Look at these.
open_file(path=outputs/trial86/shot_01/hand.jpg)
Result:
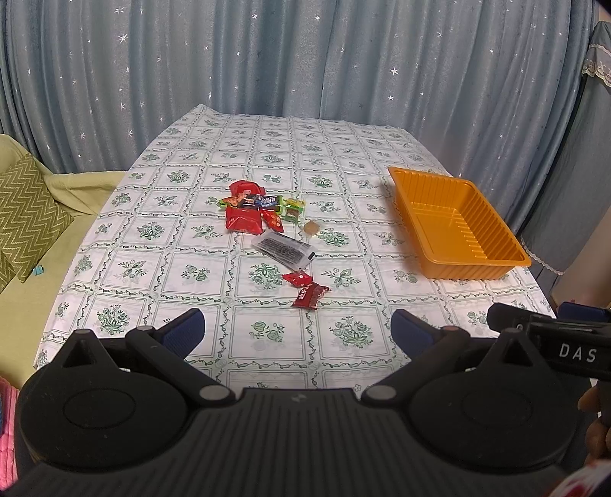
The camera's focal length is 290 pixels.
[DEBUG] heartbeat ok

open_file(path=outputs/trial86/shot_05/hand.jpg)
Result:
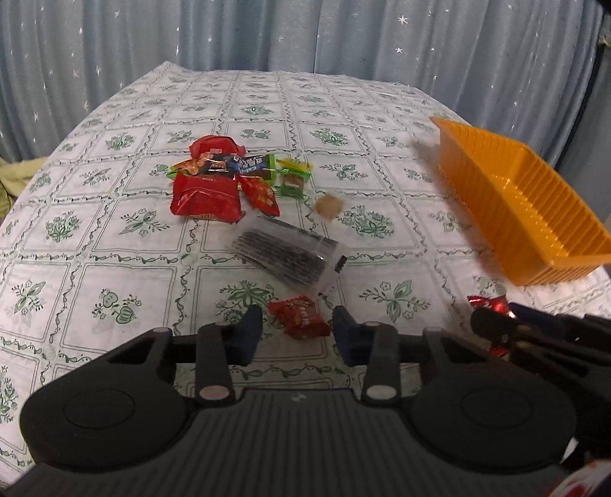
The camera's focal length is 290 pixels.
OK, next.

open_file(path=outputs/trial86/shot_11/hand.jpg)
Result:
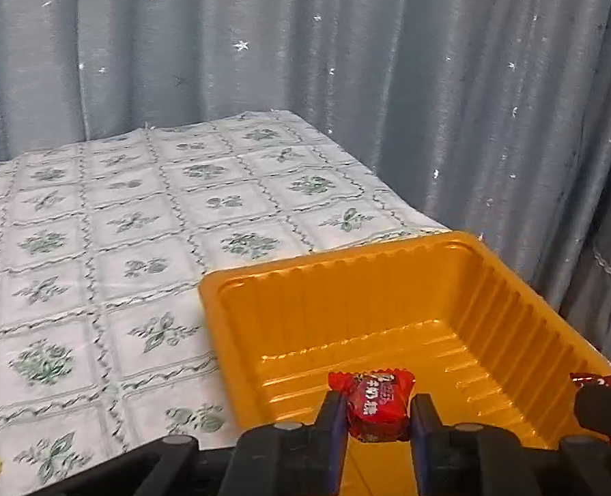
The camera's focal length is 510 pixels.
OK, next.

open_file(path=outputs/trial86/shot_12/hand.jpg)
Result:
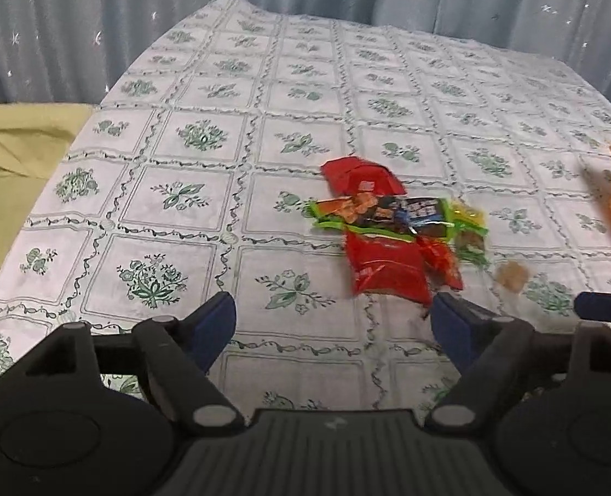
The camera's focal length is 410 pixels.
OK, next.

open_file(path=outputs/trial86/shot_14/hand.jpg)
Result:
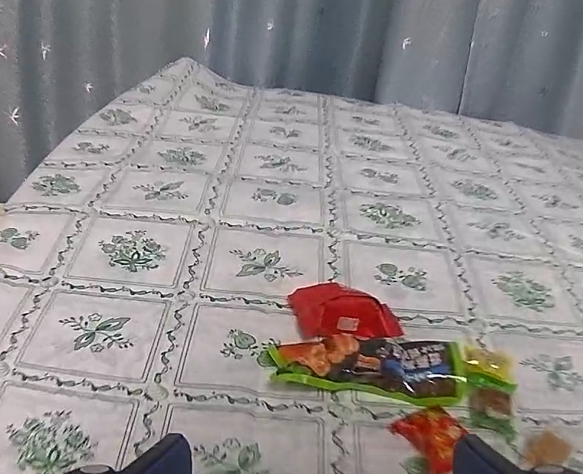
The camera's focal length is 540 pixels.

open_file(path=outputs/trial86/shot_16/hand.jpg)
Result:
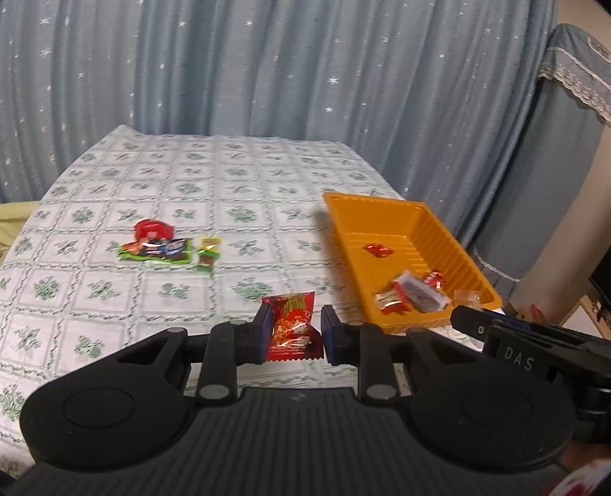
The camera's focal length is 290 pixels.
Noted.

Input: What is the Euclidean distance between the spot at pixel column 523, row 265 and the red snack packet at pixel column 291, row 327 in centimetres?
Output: 151.7 centimeters.
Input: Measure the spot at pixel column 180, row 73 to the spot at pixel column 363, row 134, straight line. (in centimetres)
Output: 69.1 centimeters.
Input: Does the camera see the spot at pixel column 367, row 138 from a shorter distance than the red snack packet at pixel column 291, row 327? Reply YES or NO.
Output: NO.
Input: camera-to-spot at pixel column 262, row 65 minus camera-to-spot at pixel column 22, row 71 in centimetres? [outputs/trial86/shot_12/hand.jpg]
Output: -27.5 centimeters.
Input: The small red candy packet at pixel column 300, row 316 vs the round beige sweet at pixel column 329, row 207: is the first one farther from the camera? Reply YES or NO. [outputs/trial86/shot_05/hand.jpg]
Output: NO.
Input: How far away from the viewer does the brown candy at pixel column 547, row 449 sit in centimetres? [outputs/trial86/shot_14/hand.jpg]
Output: 26.1 centimeters.
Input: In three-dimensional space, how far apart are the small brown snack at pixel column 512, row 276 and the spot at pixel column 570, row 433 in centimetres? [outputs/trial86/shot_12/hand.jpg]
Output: 26.5 centimeters.
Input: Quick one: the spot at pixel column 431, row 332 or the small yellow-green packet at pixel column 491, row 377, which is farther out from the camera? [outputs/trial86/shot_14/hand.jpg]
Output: The spot at pixel column 431, row 332.
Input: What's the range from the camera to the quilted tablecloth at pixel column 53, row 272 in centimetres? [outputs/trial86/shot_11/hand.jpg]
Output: 43.1 centimeters.
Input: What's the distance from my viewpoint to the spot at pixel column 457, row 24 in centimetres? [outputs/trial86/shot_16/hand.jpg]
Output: 70.2 centimeters.
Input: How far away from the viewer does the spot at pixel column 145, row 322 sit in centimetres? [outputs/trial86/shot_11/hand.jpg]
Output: 38.4 centimeters.
